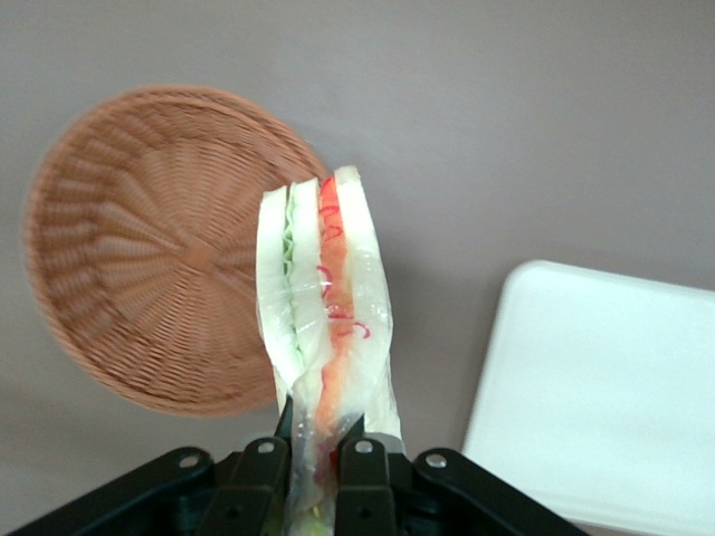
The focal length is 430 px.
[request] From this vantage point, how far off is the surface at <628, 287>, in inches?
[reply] Estimated at 16.6 inches.
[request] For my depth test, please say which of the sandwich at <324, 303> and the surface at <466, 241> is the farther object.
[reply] The surface at <466, 241> is deeper.
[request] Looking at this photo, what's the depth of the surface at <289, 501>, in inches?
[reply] That's 4.7 inches.
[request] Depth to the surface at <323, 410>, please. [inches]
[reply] Approximately 5.2 inches.
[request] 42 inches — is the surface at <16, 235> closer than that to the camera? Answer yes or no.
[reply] Yes
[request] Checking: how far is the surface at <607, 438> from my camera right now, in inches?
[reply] Close to 17.7 inches.
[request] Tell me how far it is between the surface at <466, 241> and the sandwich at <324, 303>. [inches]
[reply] About 11.6 inches apart.
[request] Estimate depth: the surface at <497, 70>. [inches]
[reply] 15.5 inches from the camera.
